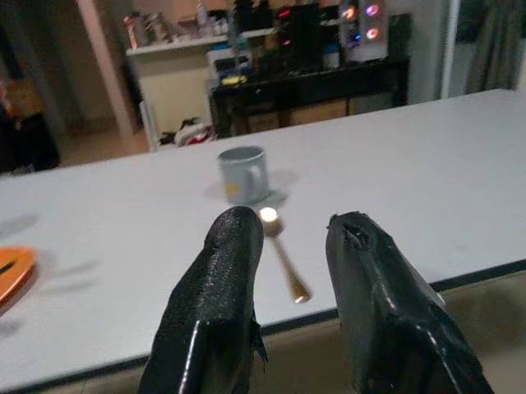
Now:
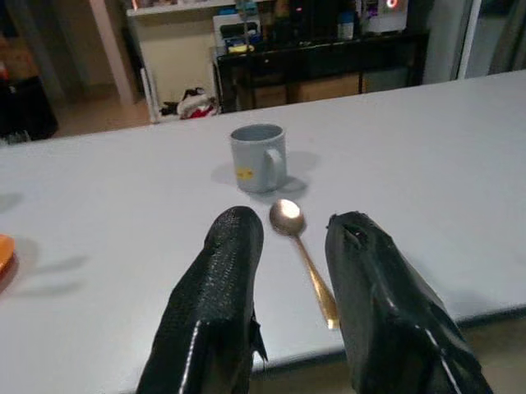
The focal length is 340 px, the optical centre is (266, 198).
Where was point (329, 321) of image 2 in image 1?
[297, 299]
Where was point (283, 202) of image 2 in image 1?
[263, 210]
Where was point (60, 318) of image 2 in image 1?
[77, 310]
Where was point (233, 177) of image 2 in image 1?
[223, 193]
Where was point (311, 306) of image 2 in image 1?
[283, 289]
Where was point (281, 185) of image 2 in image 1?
[263, 197]
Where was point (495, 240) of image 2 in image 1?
[439, 232]
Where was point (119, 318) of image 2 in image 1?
[126, 307]
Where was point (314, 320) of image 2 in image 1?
[285, 299]
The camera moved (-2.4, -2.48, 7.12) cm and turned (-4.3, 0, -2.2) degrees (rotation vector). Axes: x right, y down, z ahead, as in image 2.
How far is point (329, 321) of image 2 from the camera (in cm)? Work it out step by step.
In image 1: (297, 299)
Lens distortion: small
Corrected for the turn = (297, 299) rotated by (4.3, 0, 2.2) degrees = (293, 273)
Parallax in y = 273 - 321 = -48 px
Pixels from centre = 273 - 198 = 75 px
Depth = (focal length * move down - pixels from centre * move ahead) / parallax = (340 * (-2.48) - 75 * 7.12) / (-48) = (-843.2 - 534) / (-48) = -1377.2 / (-48) = 28.7 cm
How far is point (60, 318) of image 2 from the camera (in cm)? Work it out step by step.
In image 1: (77, 310)
Lens distortion: small
Corrected for the turn = (77, 310) rotated by (4.3, 0, 2.2) degrees = (77, 275)
Parallax in y = 275 - 318 = -43 px
Pixels from centre = 275 - 198 = 77 px
Depth = (focal length * move down - pixels from centre * move ahead) / parallax = (340 * (-2.48) - 77 * 7.12) / (-43) = (-843.2 - 548.24) / (-43) = -1391.44 / (-43) = 32.4 cm
